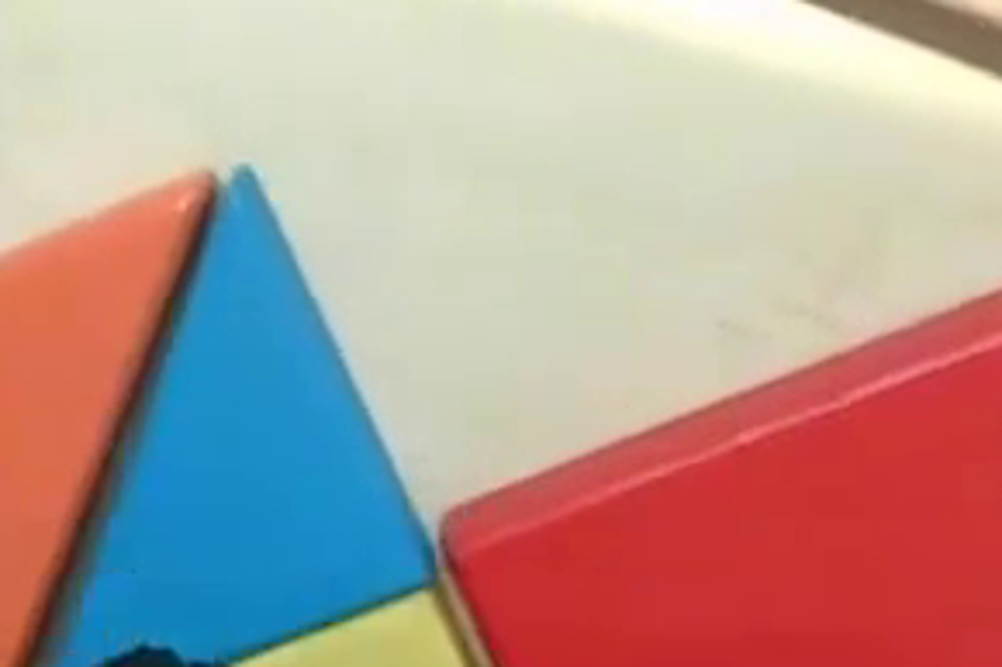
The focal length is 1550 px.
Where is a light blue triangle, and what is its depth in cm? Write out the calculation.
Location: (260, 520)
Endpoints: (135, 419), (420, 524)
Apparent size = √((420 − 135)² + (524 − 419)²) = 304 px
Physical size ≈ 2.3 cm
Depth = focal length × physical size ÷ apparent size = 1550 × 2.3 ÷ 304 = 11.7 cm
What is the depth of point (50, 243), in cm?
11.5
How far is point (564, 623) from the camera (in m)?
0.12
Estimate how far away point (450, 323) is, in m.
0.12
